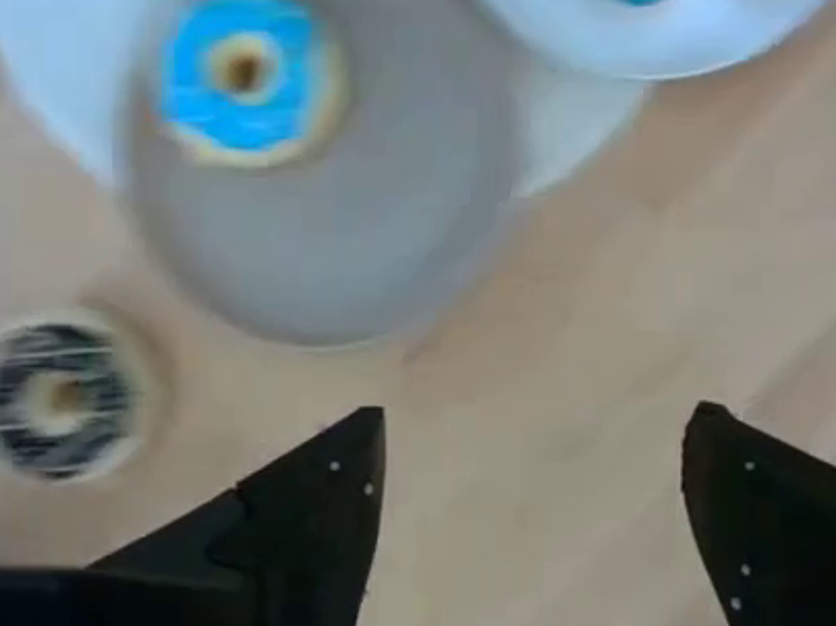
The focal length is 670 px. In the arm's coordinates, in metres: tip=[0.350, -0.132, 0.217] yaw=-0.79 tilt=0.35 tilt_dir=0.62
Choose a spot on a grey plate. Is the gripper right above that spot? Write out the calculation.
Grey plate: pixel (382, 231)
Where the gripper would land: (445, 359)
Offset right in the picture ≈ -0.031 m
Offset up in the picture ≈ 0.063 m
Picture right, in the arm's axes = (cos(yaw), sin(yaw)) = (cos(-0.79), sin(-0.79)) = (0.704, -0.710)
Picture up, in the arm's axes = (-sin(yaw), cos(yaw)) = (0.710, 0.704)
Move = offset right × picture right + offset up × picture up = -0.031 × (0.704, -0.710) + 0.063 × (0.710, 0.704) = (0.023, 0.066) m
Goal = tip + move = (0.350, -0.132) + (0.023, 0.066) = (0.373, -0.066) m
Length of the move = √(0.023² + 0.066²) = 0.070 m
Lined up (within 0.02 m)? 0.070 ≥ 0.02, so no
